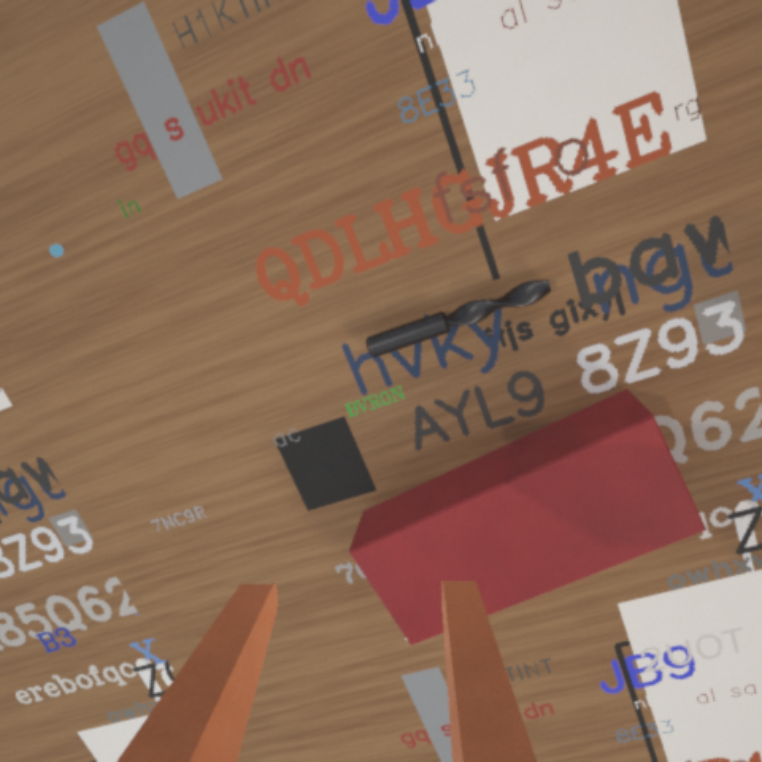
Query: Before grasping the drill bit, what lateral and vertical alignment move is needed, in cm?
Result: right 2.8 / up 3.0
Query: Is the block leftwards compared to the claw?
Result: No.
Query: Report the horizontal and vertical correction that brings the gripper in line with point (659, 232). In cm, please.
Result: right 10.2 / up 6.1
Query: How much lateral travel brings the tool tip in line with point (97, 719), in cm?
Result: left 16.6
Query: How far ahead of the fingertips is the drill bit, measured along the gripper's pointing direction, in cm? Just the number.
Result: 11.3
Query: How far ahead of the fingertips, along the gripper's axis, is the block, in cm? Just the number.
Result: 8.2
